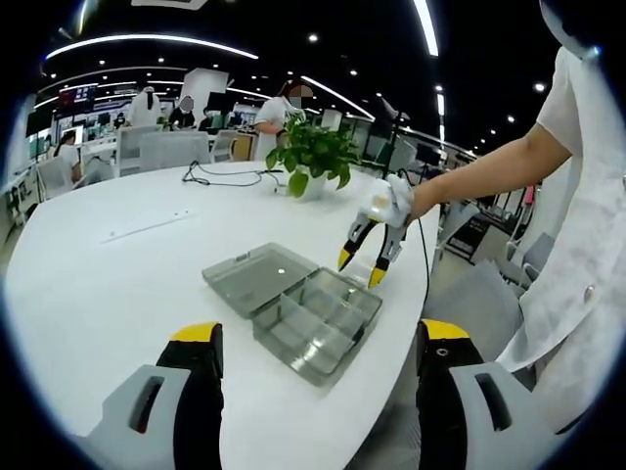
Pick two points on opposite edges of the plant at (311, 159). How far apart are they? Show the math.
Actual span ≈ 26.4 cm
Endpoints: (286, 144), (349, 181)
Span in pixels = √((349 − 286)² + (181 − 144)²) = 73 px
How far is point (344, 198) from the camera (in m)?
0.916
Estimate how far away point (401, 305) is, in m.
0.355
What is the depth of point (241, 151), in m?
4.339
